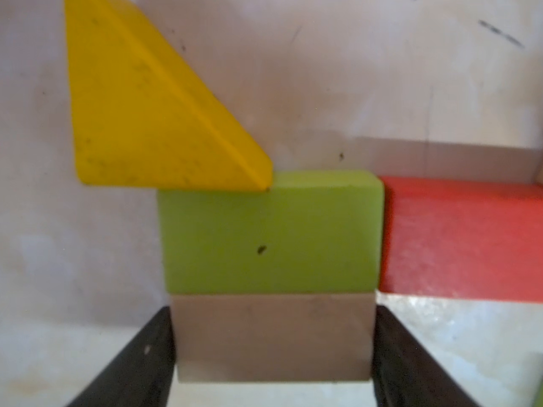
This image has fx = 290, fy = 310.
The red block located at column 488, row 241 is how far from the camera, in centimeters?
7.6cm.
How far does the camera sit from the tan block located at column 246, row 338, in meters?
0.084m.
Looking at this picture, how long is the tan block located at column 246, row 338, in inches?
2.3in.
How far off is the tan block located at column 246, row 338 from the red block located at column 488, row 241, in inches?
2.8in.
